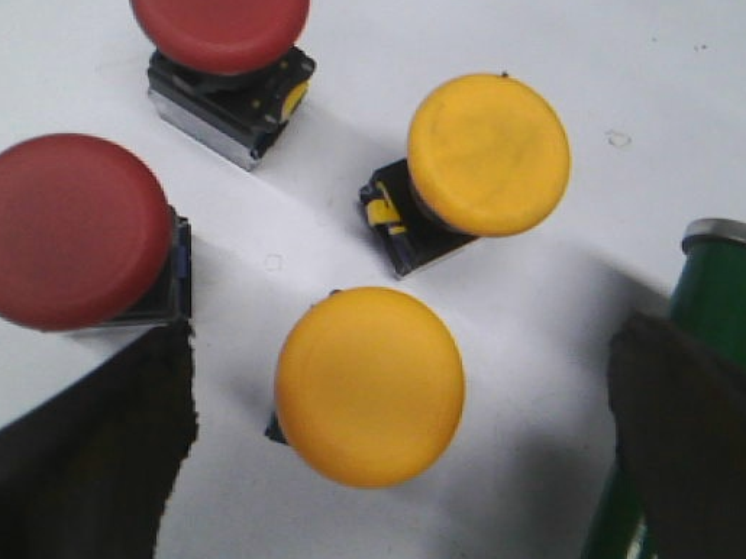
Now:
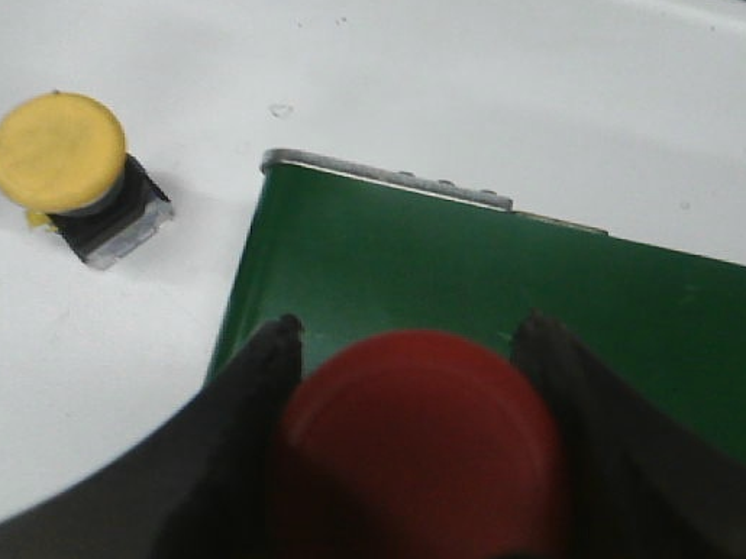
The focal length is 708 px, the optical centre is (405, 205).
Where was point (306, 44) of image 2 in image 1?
[659, 65]
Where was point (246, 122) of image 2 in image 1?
[580, 142]
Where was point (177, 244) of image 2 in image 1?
[483, 271]
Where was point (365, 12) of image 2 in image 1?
[729, 45]
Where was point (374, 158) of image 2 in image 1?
hidden
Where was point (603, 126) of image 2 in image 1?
out of view
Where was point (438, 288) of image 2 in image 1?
out of view
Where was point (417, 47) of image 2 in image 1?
out of view
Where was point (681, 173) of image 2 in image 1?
out of view
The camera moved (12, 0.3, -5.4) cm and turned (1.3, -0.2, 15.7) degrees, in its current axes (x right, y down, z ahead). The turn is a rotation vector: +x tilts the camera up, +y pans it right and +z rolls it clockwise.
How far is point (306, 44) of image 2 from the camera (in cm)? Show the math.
Match in image 1: (659, 65)
Lens distortion: small
With the camera's turn undone = (659, 65) rotated by (-1.3, 0.2, -15.7) degrees = (615, 18)
Parallax in x = 615 - 306 = 309 px
Pixels from centre = 615 - 405 = 210 px
Depth = (focal length * move right - pixels from centre * move ahead) / parallax = (708 * 12 - 210 * (-5.4)) / 309 = (8496 - (-1134)) / 309 = 9630 / 309 = 31.2 cm
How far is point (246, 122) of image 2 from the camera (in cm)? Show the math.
Match in image 1: (580, 142)
Lens distortion: small
With the camera's turn undone = (580, 142) rotated by (-1.3, 0.2, -15.7) degrees = (561, 113)
Parallax in x = 561 - 246 = 315 px
Pixels from centre = 561 - 405 = 156 px
Depth = (focal length * move right - pixels from centre * move ahead) / parallax = (708 * 12 - 156 * (-5.4)) / 315 = (8496 - (-842.4)) / 315 = 9338.4 / 315 = 29.6 cm
